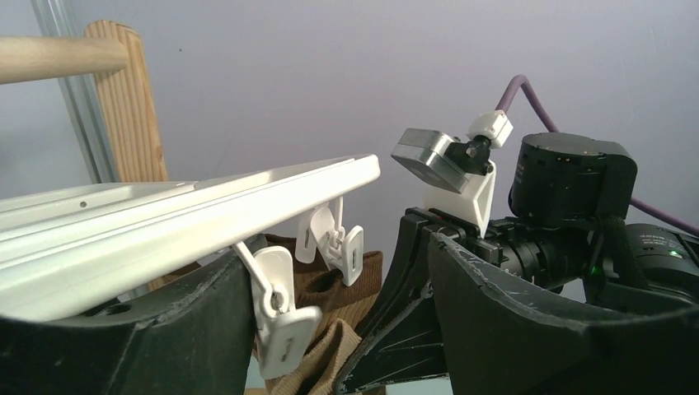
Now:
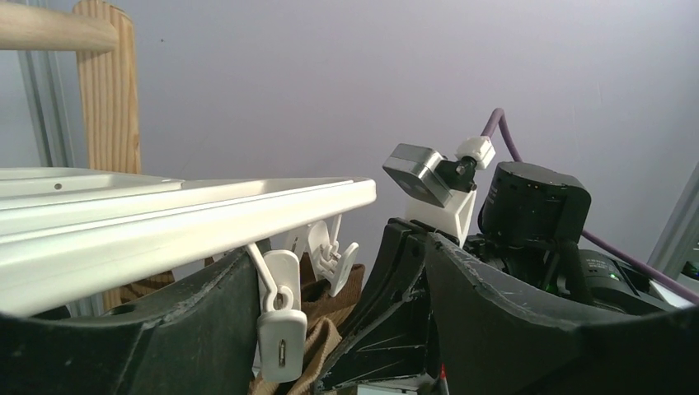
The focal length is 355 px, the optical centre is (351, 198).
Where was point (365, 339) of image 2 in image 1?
[386, 339]
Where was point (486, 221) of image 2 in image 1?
[516, 203]
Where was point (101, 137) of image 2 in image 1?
[127, 152]
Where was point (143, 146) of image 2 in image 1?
[177, 154]
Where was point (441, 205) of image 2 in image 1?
[457, 191]
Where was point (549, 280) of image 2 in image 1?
[595, 262]
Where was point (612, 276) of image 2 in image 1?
[673, 253]
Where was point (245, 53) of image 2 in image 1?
[259, 50]
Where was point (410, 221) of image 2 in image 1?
[428, 210]
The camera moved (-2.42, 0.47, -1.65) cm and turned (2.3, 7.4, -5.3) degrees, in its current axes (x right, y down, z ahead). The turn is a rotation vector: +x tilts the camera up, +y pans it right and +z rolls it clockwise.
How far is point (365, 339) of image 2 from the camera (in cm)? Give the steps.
Match in image 1: (386, 339)
Lens distortion: small
Without the rotation = (386, 339) rotated by (-2.3, -7.4, 5.3) degrees = (326, 356)
Disparity in x = 326 − 365 = -39 px
Pixels from centre = 326 − 351 = -25 px
Depth = (focal length × move right − pixels from centre × move ahead) ÷ disparity = (355 × (-2.42) − (-25) × (-1.65)) ÷ (-39) = (-859.1 − 41.25) ÷ (-39) = -900.35 ÷ (-39) = 23.1 cm
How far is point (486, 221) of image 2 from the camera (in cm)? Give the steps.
Match in image 1: (516, 203)
Lens distortion: small
Without the rotation = (516, 203) rotated by (-2.3, -7.4, 5.3) degrees = (462, 229)
Disparity in x = 462 − 486 = -24 px
Pixels from centre = 462 − 351 = 111 px
Depth = (focal length × move right − pixels from centre × move ahead) ÷ disparity = (355 × (-2.42) − 111 × (-1.65)) ÷ (-24) = (-859.1 − (-183.15)) ÷ (-24) = -675.95 ÷ (-24) = 28.2 cm
